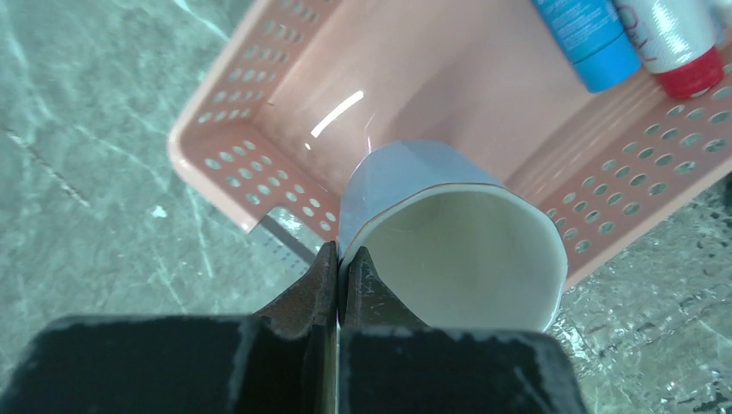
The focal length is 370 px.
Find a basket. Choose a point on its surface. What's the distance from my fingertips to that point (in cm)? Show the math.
Where the fingertips would meet: pixel (349, 253), depth ≈ 14.9 cm
Basket: pixel (342, 77), depth ≈ 25.2 cm
Forward = object depth − fingertip depth = 25.2 − 14.9 = 10.3 cm
Right of the fingertips ≈ -0.9 cm
Down from the fingertips ≈ -10.7 cm
Distance = √(forward² + right² + down²) = √(10.3² + (-0.9)² + (-10.7)²) = 14.9 cm
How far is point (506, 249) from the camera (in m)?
0.16
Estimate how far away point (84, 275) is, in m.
0.34
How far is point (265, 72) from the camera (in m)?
0.23
